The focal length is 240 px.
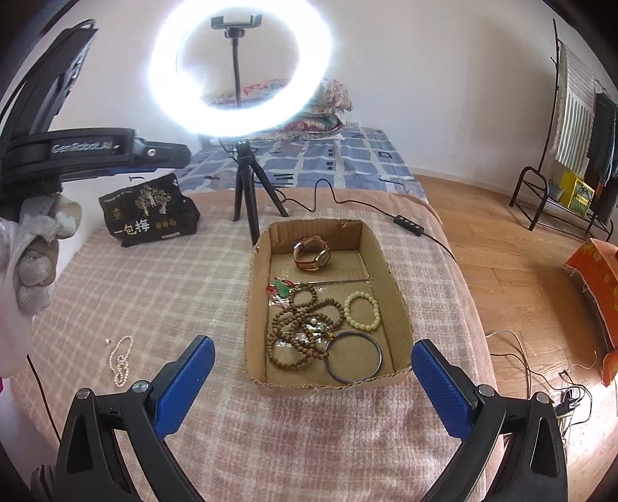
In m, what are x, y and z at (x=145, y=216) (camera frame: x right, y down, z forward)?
(-0.368, -0.115, 0.425)

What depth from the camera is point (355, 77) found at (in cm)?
112.7

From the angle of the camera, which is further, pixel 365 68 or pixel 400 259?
pixel 365 68

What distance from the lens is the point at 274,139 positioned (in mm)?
1054

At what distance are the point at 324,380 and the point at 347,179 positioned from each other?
0.591 metres

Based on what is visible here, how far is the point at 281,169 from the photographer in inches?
29.87

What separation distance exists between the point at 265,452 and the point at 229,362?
123mm

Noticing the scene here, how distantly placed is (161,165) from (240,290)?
246mm

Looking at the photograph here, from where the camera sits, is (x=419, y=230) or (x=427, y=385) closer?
(x=427, y=385)

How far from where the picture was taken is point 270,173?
73.7 centimetres

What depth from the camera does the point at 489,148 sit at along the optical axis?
1233 mm

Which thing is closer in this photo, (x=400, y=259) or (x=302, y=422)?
(x=302, y=422)

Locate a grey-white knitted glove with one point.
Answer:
(37, 247)

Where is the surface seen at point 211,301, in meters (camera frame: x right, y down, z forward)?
(-0.154, 0.052, 0.343)

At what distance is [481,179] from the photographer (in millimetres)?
1432

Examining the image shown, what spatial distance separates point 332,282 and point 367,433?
22.0 cm

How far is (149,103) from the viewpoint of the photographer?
1.996 ft

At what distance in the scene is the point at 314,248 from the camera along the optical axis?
40.9 cm
